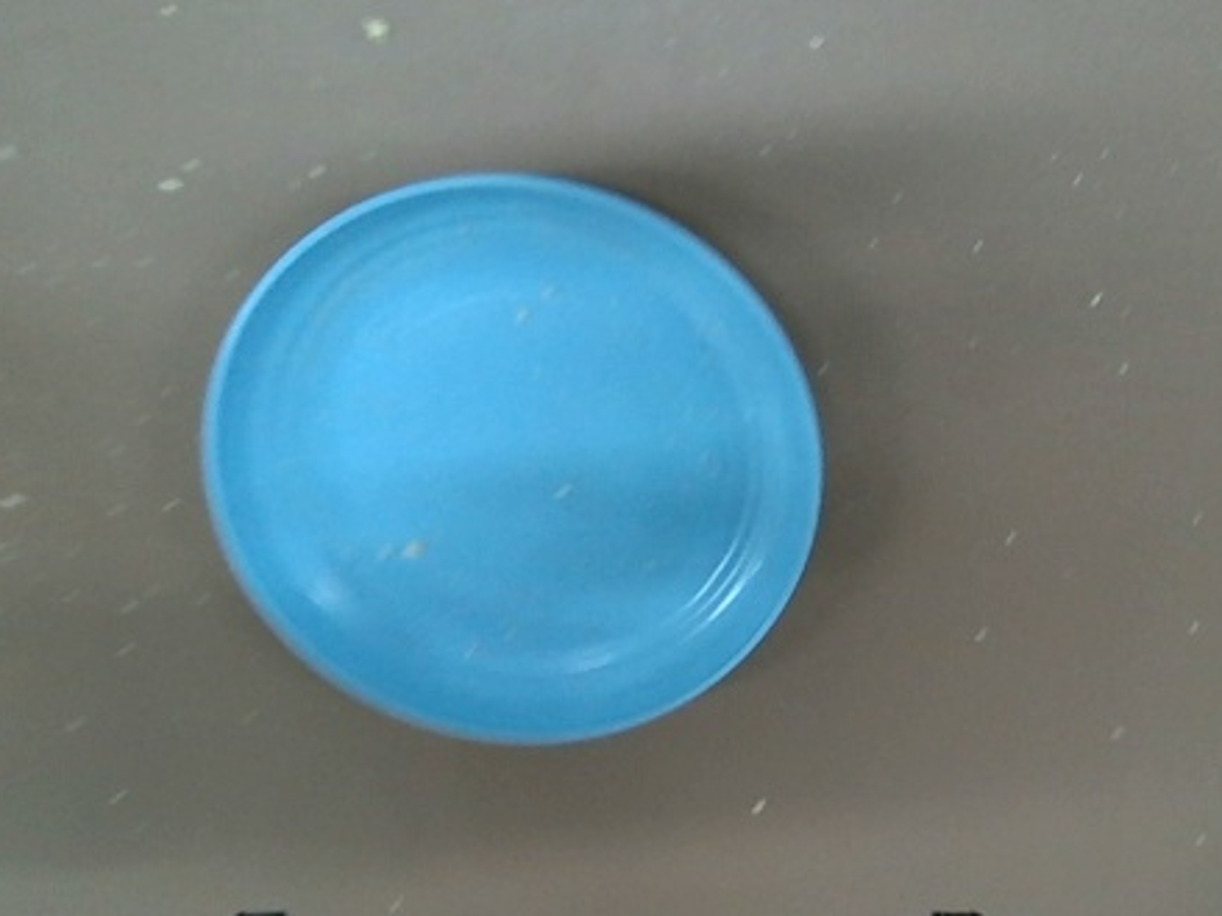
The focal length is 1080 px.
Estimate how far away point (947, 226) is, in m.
0.349
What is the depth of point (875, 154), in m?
0.339
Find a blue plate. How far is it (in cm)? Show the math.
Location: (516, 444)
Edge pixels: (204, 459), (819, 459)
Size in pixels = 819 − 204 = 615 px
Physical size ≈ 19.9 cm
Depth = focal length × physical size / size in pixels = 1080 × 19.9 / 615 = 34.9 cm
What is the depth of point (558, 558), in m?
0.384
